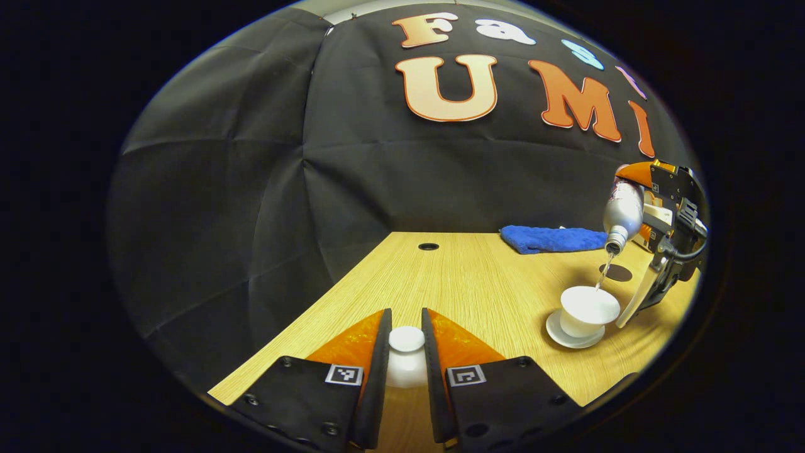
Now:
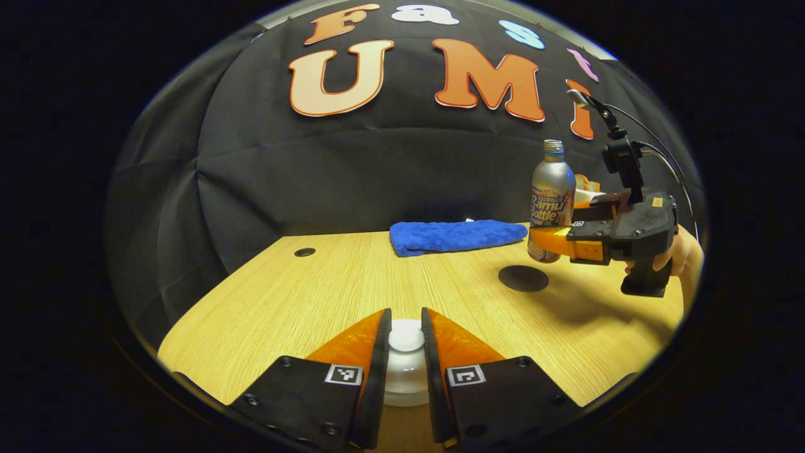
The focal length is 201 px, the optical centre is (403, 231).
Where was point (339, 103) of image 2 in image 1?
[460, 112]
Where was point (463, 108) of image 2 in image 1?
[563, 128]
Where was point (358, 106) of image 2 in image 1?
[478, 116]
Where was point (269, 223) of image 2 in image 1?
[380, 217]
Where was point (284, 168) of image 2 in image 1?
[405, 166]
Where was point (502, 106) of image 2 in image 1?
[591, 127]
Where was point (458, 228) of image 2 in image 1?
[559, 233]
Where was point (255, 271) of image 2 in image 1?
[382, 262]
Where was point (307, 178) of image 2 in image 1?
[428, 178]
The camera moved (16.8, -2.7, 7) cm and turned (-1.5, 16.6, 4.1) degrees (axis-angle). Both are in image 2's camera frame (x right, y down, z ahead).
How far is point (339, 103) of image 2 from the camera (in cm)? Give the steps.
Match in image 1: (460, 112)
Lens distortion: too large to triangulate
Depth ≈ 42.8 cm
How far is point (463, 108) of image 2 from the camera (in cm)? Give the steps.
Match in image 1: (563, 128)
Lens distortion: too large to triangulate
Depth ≈ 43.0 cm
